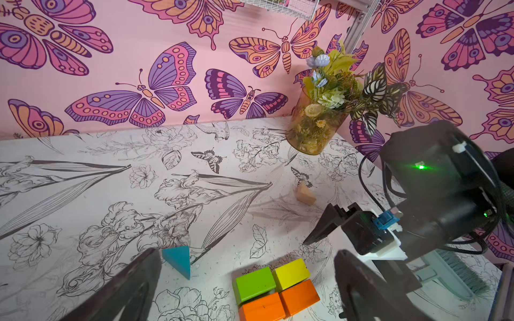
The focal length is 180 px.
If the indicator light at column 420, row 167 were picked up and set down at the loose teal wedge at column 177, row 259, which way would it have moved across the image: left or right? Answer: left
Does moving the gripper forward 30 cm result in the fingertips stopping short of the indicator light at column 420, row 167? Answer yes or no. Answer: No.
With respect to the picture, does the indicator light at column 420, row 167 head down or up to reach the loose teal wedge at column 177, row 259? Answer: down
